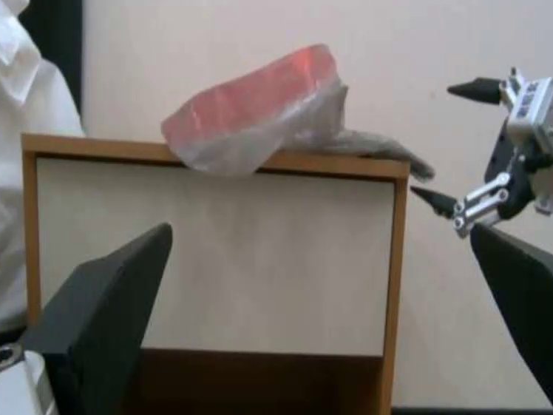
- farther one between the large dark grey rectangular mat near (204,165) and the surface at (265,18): no large dark grey rectangular mat in this image
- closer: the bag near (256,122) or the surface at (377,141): bag near (256,122)
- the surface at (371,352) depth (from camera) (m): 0.39
